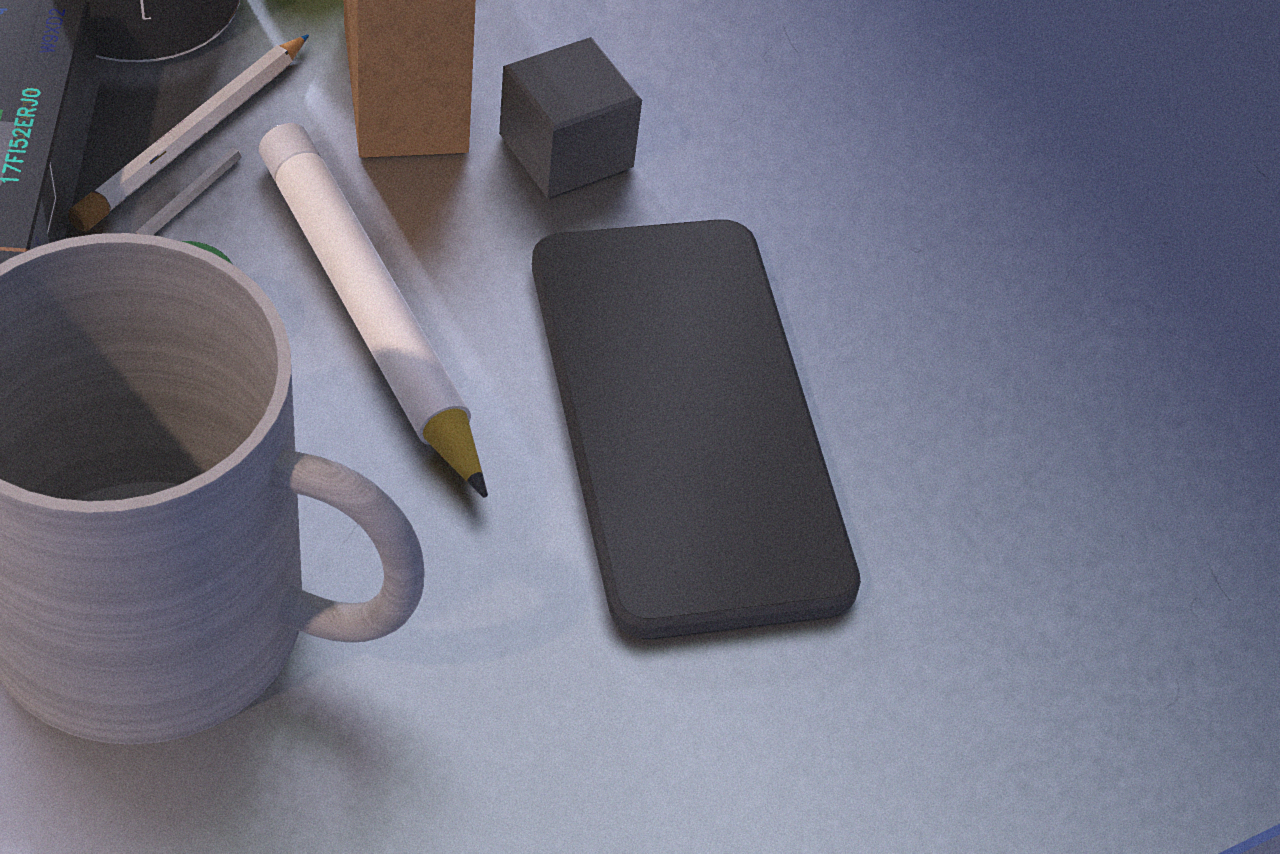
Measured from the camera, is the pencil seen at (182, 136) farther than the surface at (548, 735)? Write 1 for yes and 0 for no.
1
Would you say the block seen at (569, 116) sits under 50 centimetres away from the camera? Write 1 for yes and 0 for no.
0
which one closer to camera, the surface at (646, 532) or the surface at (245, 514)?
The surface at (245, 514)
